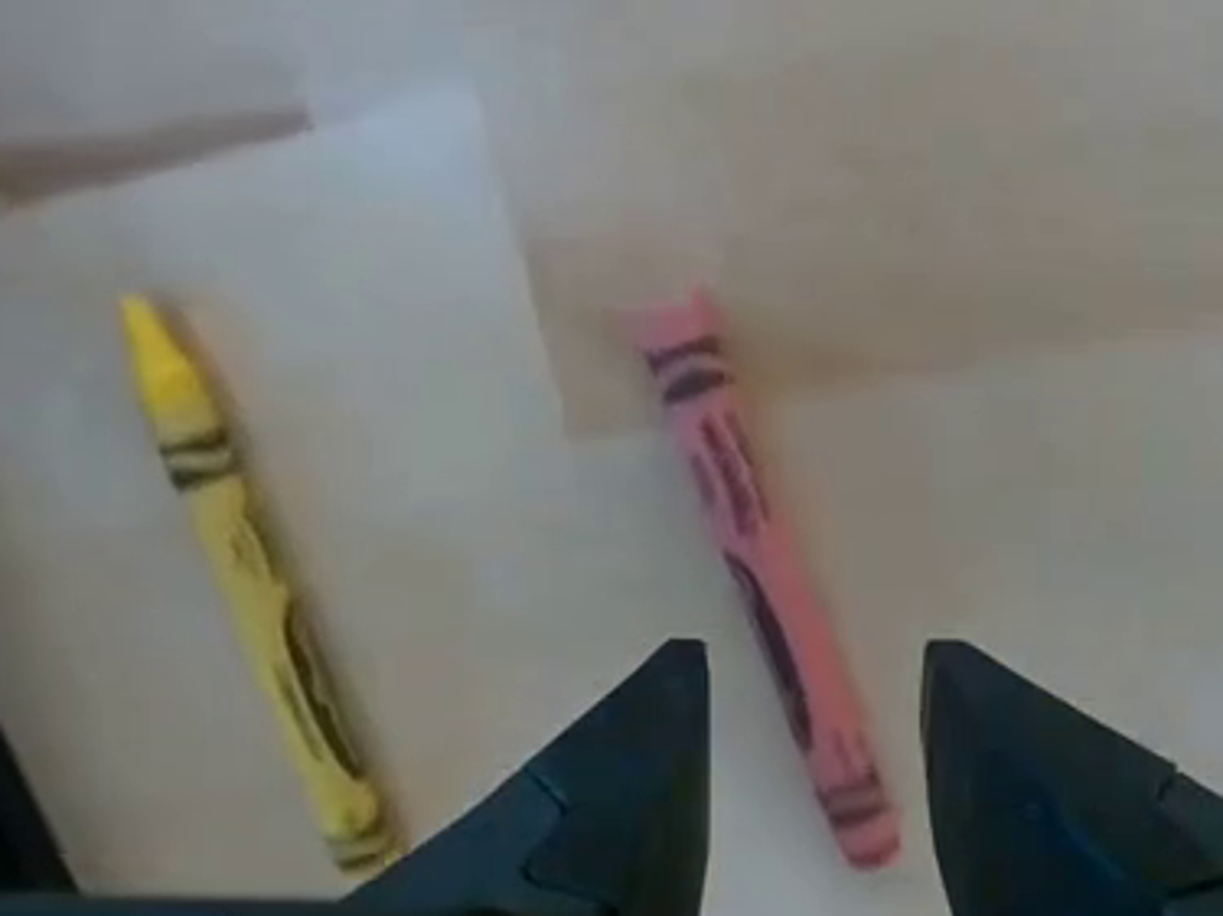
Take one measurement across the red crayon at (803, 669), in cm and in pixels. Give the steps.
Physical size ≈ 8.3 cm
Endpoints: (668, 308), (876, 864)
Size in pixels = √((876 - 668)² + (864 - 308)²) = 594 px
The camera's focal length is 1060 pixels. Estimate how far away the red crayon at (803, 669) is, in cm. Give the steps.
Distance from the camera = focal length × physical size / size in pixels = 1060 × 8.3 / 594 = 14.8 cm
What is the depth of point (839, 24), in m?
0.118
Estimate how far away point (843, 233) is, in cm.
12.6
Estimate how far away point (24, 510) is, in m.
0.159
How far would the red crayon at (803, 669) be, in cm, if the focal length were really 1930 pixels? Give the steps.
Distance from the camera = focal length × physical size / size in pixels = 1930 × 8.3 / 594 = 27.0 cm
